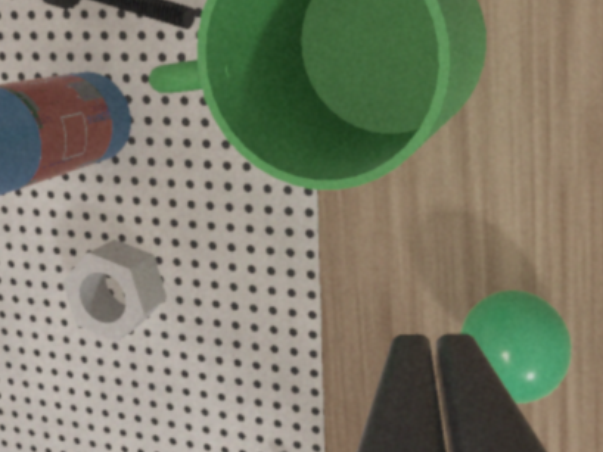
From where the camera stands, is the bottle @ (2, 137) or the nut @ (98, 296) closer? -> the bottle
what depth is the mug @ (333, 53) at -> approximately 29.3 centimetres
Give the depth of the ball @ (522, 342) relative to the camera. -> approximately 26.4 centimetres
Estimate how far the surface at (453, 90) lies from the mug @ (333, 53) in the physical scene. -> approximately 9.1 centimetres
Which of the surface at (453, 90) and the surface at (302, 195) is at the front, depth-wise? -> the surface at (453, 90)
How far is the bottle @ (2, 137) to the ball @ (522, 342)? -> approximately 20.2 centimetres
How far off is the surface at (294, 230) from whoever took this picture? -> approximately 32.7 centimetres
